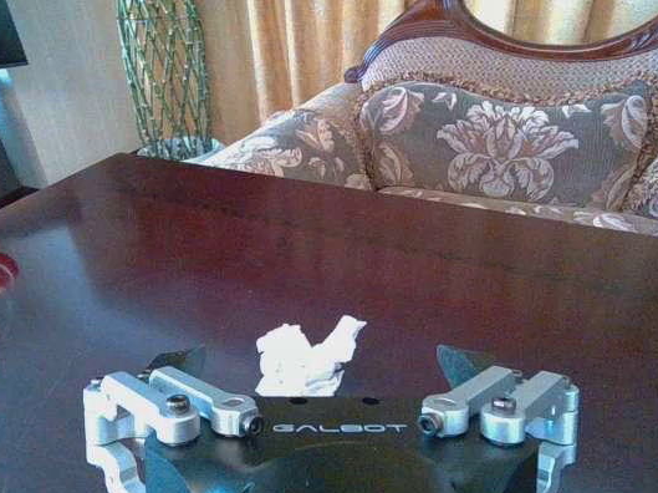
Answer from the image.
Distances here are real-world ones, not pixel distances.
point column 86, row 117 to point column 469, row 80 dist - 195.1 cm
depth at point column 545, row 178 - 119.8 cm
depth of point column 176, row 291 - 31.5 cm
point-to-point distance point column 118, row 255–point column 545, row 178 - 109.3 cm
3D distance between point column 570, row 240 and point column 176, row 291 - 26.4 cm
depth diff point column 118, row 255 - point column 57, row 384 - 10.5 cm
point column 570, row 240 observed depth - 33.5 cm
